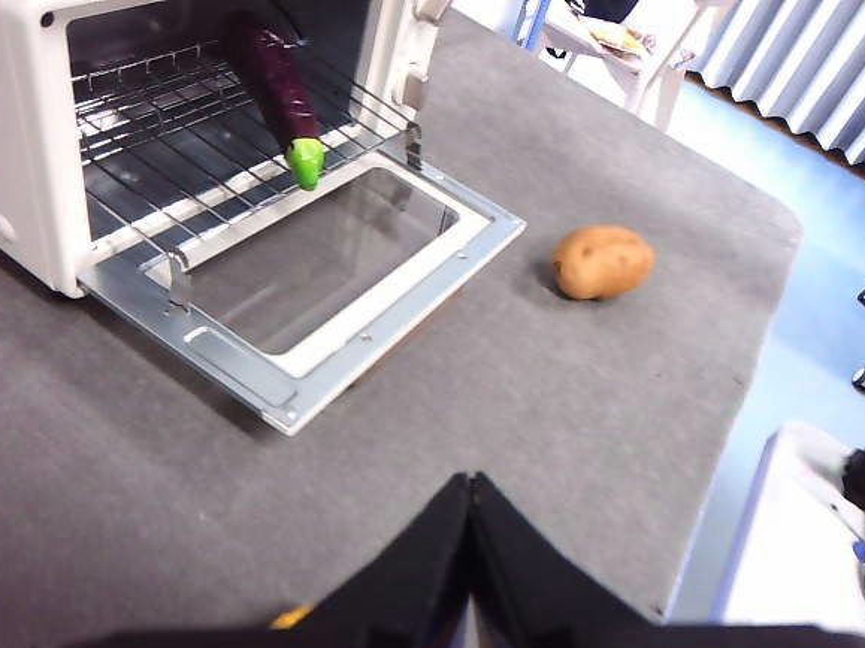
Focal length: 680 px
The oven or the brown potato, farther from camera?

The brown potato.

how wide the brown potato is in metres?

Around 0.062 metres.

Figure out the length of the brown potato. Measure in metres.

Around 0.088 metres.

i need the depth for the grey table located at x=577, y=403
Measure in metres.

Around 0.510 metres.

